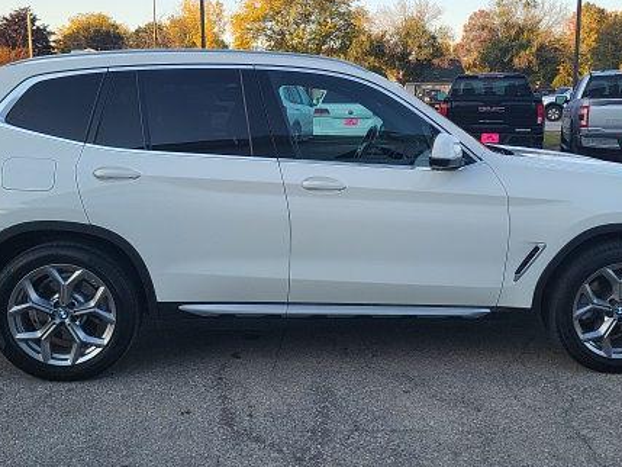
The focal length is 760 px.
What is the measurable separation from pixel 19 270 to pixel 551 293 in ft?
9.76

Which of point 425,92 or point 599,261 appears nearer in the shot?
point 599,261

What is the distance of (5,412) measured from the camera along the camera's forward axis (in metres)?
3.92

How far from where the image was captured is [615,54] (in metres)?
72.6

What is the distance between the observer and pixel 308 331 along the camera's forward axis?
518cm

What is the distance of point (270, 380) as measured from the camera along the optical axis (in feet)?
14.2

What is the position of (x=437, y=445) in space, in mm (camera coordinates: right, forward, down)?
(583, 3524, 980)

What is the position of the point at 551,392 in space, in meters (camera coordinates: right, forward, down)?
(1.31, 4.15, 0.86)

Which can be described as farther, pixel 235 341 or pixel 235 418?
pixel 235 341

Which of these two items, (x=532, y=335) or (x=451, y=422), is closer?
(x=451, y=422)

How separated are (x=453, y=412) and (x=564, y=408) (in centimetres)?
59

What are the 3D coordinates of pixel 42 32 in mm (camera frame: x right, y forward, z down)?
(-27437, 77539, -20552)

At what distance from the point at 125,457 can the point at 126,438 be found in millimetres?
194

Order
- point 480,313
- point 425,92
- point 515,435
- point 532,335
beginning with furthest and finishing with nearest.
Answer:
point 425,92 > point 532,335 > point 480,313 > point 515,435

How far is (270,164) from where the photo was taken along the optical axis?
13.7ft

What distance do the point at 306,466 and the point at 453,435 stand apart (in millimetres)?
747

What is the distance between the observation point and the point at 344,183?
4.15 metres

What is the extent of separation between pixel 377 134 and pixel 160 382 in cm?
187

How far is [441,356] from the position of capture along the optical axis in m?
4.72

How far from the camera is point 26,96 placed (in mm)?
4257

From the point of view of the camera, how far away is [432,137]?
4.28 metres

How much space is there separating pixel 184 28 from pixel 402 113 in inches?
2841

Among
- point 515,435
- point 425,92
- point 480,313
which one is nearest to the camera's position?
point 515,435
